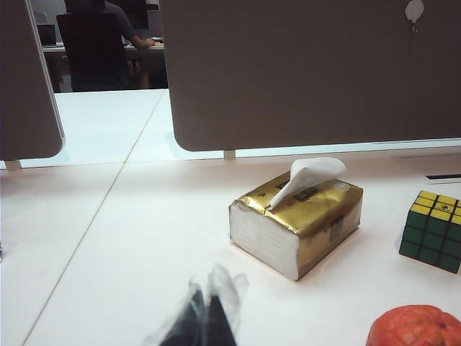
> If the orange at pixel (417, 326) and the cube at pixel (433, 231) were towed in a line straight toward the camera, would the orange at pixel (417, 326) be in front? Answer in JSON.
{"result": "yes"}
> Considering only the cube at pixel (433, 231) and the orange at pixel (417, 326), is the orange at pixel (417, 326) in the background or the foreground? Answer in JSON.
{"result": "the foreground"}
> Scanning the photo from top to bottom, do you reach the cube at pixel (433, 231) before the orange at pixel (417, 326)? Answer in JSON.
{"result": "yes"}
